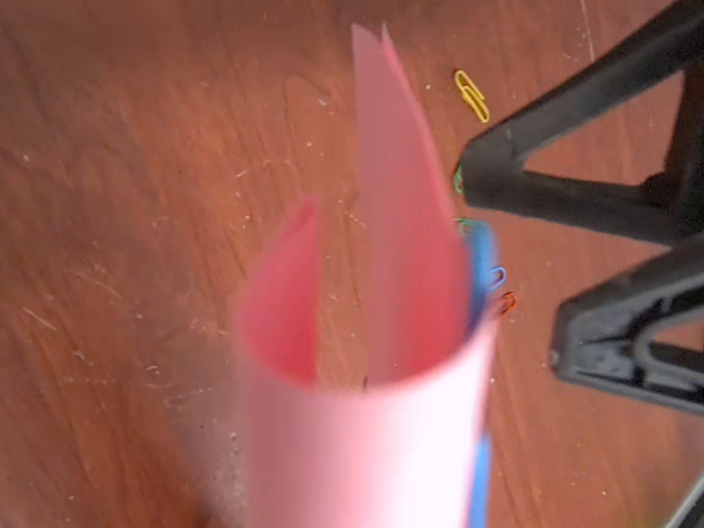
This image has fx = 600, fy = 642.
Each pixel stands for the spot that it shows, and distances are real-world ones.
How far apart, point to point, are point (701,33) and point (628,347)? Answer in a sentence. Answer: The segment joining point (701,33) and point (628,347) has a length of 3.3 inches.
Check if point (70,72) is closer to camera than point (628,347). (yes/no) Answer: no
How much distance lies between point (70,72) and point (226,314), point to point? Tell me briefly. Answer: The estimated distance from point (226,314) to point (70,72) is 3.4 inches.
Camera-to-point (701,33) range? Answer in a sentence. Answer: From the look of it, point (701,33) is 5.9 inches from the camera.
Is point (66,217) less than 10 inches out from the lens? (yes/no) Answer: yes
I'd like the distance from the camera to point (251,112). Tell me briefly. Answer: The image puts point (251,112) at a depth of 8.9 inches.
